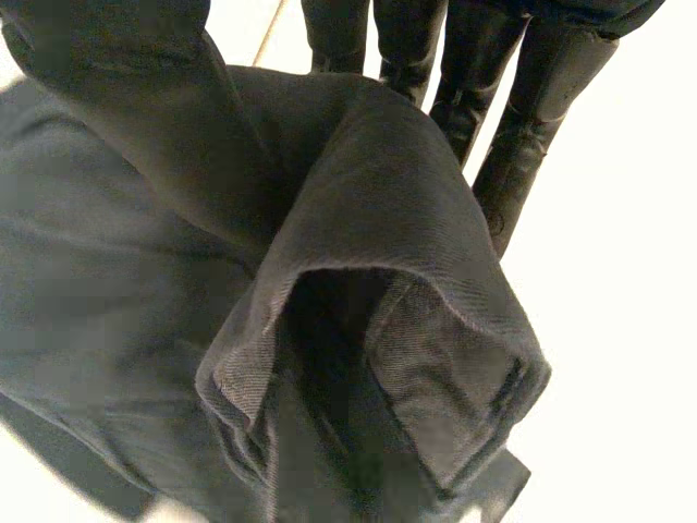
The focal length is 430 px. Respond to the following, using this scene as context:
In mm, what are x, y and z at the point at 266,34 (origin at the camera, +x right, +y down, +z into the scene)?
(-163, -465, 886)

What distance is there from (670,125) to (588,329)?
0.282 m

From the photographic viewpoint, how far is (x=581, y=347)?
600mm

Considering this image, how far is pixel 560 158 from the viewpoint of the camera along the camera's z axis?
605 millimetres

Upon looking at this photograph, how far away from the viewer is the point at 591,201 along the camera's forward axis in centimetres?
58.5

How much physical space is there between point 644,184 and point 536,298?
0.666ft

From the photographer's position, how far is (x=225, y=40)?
32.62 inches

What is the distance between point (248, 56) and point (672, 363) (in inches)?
35.52

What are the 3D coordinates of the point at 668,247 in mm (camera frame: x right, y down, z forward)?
(412, -13, 541)

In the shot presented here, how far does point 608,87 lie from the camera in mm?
570

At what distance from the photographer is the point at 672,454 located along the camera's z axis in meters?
0.547

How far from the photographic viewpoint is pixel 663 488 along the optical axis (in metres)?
0.553

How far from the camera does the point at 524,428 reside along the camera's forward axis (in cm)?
57.8

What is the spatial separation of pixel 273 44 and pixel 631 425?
90.8 cm

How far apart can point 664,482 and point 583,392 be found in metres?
0.137

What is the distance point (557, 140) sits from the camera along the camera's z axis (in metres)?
0.606

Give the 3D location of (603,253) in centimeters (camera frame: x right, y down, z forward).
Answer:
(35.3, -0.6, 58.1)

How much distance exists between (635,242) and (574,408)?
9.66 inches
